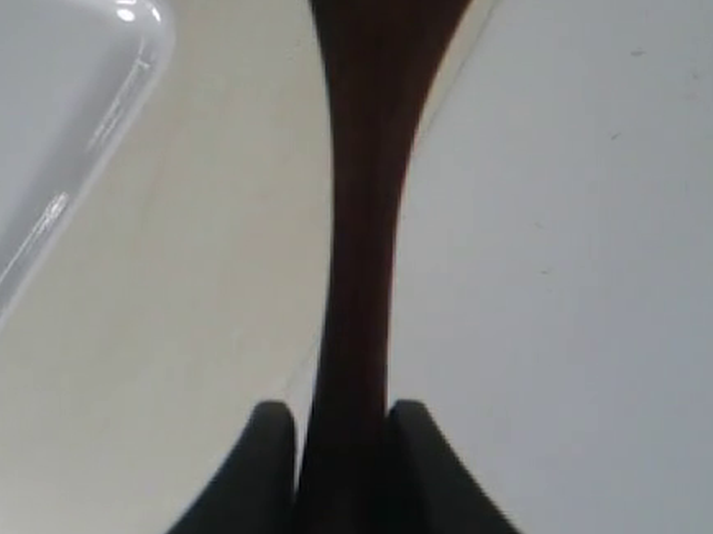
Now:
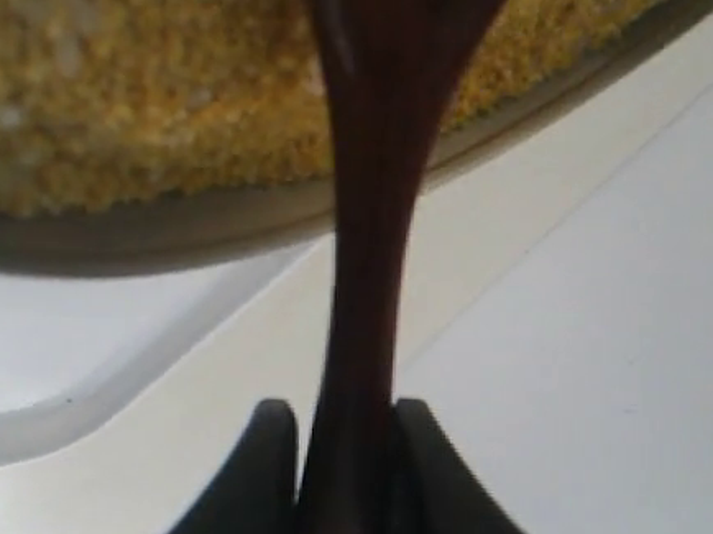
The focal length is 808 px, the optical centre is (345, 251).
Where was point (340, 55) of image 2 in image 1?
moved
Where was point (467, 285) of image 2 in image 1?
hidden
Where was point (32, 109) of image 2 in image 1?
moved
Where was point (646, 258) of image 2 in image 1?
[528, 113]
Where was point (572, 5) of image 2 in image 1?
out of view
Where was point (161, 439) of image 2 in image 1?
[82, 386]
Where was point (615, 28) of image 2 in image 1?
out of view
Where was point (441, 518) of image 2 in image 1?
on the gripper
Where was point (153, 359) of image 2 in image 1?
[14, 268]
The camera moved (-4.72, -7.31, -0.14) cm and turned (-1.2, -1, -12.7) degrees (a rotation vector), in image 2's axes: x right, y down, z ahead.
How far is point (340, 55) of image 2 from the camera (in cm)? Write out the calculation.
Same point in image 1: it moved, so can't triangulate
Depth ≈ 9.2 cm
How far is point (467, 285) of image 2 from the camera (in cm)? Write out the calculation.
Same point in image 1: hidden, so can't triangulate
Depth ≈ 55.8 cm
